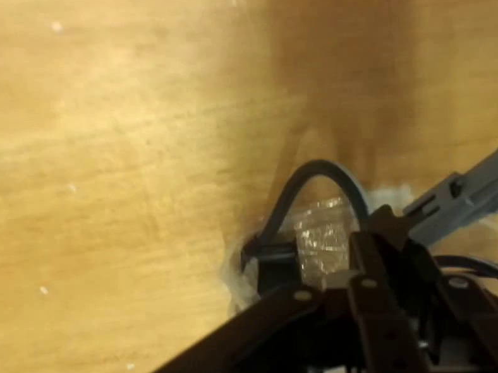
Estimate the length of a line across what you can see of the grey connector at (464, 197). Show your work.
Real span ≈ 1.8 cm
Opposite edges: (452, 174), (477, 219)
Span in the image = sqrt((477 - 452)^2 + (219 - 174)^2) = 51 px
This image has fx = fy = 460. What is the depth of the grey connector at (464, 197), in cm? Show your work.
Depth = focal length * real span / span in the image = 460 * 1.8 / 51 = 16.2 cm
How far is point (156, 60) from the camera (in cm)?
26.7
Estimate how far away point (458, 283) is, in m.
0.130
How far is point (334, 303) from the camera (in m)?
0.124
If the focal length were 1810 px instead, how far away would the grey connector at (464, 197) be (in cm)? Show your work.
Depth = focal length * real span / span in the image = 1810 * 1.8 / 51 = 63.9 cm
